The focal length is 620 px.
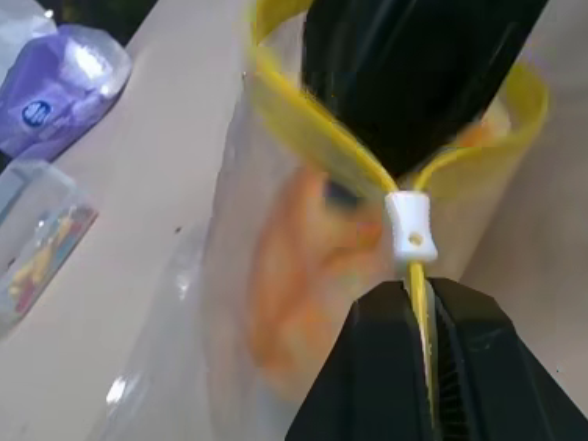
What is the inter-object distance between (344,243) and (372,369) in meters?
0.060

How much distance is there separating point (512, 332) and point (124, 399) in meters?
0.214

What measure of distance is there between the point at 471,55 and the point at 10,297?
37.6 centimetres

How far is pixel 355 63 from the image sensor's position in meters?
0.107

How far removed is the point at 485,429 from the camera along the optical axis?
0.203 ft

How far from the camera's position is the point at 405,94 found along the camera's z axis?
0.108 meters

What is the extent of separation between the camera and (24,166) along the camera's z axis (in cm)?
45.6

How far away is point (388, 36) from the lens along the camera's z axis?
0.103m

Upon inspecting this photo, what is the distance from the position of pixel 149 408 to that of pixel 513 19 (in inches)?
7.73

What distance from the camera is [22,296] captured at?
0.403 m

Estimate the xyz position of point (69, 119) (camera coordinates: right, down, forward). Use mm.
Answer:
(-192, -86, 558)

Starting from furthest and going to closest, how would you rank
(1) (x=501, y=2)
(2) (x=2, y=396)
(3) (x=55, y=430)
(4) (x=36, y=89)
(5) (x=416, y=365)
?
(4) (x=36, y=89), (2) (x=2, y=396), (3) (x=55, y=430), (1) (x=501, y=2), (5) (x=416, y=365)

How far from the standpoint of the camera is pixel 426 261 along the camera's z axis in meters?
0.093

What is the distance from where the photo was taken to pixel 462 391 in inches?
2.65

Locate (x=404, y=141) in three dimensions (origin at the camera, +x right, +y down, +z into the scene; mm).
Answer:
(20, -14, 113)

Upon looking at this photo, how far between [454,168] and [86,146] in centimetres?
48.0

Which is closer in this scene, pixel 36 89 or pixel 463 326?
pixel 463 326

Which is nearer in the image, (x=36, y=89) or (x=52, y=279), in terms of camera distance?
(x=52, y=279)

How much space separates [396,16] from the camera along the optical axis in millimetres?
102

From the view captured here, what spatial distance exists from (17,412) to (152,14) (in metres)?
0.499

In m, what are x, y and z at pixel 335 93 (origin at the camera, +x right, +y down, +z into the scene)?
(0.008, -0.023, 0.112)

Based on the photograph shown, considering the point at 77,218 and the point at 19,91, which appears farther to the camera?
the point at 19,91

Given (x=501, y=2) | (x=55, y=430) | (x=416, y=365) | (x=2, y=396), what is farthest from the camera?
(x=2, y=396)
